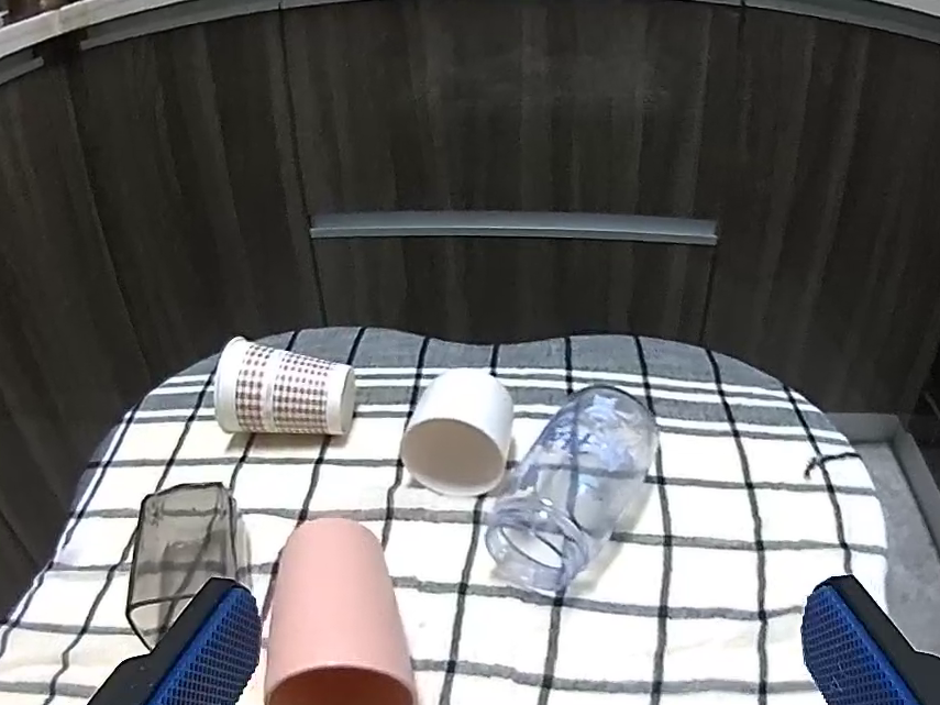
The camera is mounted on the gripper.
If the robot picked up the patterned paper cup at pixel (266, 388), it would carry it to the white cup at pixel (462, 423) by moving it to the right in the frame.
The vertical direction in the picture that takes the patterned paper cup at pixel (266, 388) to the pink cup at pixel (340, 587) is down.
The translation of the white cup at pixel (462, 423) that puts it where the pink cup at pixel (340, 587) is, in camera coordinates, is 5.2 cm to the left, 7.7 cm down and 9.6 cm back.
